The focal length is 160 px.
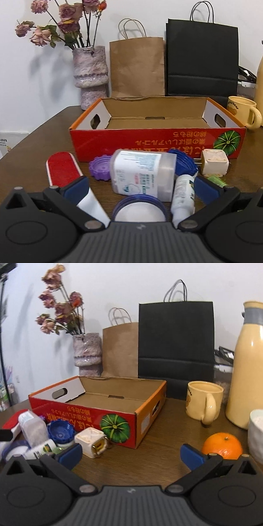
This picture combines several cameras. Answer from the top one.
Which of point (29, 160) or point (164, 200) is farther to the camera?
point (29, 160)

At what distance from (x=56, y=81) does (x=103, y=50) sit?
307 mm

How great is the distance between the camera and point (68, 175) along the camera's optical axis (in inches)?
9.07

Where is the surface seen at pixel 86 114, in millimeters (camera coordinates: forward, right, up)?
(359, -101, 39)

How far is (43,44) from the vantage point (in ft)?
1.416

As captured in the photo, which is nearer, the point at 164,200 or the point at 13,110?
the point at 164,200

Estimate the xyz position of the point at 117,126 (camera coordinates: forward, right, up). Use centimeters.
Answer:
(45.8, -4.1, 1.5)

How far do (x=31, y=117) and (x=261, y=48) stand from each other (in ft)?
3.957

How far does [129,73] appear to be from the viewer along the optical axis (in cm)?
57.4

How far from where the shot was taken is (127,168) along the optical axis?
0.197 meters

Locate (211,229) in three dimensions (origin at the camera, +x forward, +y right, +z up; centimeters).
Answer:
(5.0, 3.1, -3.8)

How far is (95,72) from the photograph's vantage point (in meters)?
0.540

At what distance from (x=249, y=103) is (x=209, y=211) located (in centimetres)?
50.9

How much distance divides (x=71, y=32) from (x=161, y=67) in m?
0.339

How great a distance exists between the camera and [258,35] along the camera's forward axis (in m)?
0.453

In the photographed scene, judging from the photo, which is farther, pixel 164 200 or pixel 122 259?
pixel 164 200

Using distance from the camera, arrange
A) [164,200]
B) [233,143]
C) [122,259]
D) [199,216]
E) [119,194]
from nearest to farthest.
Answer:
[122,259]
[199,216]
[164,200]
[119,194]
[233,143]

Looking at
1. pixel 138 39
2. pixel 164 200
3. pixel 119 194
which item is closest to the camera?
pixel 164 200

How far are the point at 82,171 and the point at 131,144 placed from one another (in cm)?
10.5

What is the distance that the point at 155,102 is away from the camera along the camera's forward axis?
0.475 meters

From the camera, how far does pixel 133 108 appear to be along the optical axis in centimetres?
48.7

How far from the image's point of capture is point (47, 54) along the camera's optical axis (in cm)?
64.5

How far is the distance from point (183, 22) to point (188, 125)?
34.3 cm
